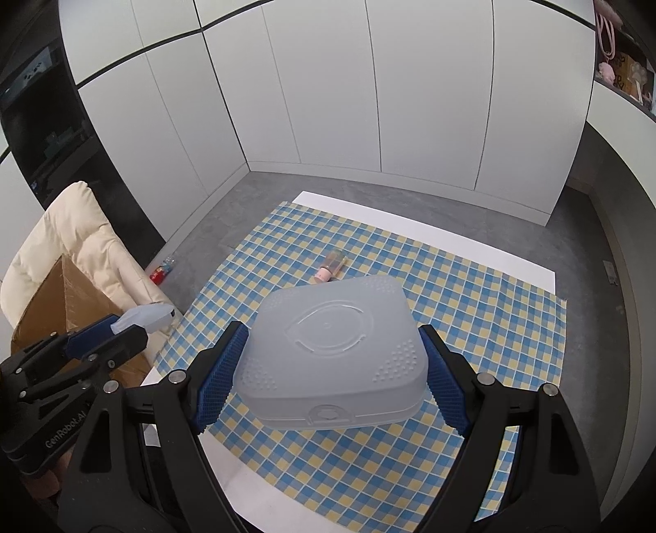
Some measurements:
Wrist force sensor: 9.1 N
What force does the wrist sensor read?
9.1 N

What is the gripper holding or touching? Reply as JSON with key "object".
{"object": "translucent plastic box"}

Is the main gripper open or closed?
Open, around a box

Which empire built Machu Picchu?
The Inca Empire built Machu Picchu in the 15th century.

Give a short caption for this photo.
A robot's-eye view of a workspace with a checkered cloth on a white table and white cabinets behind it.

Which one is closer to the lens, the large frosted box at <333, 349> or point <430, 216>, in this image?
The large frosted box at <333, 349>

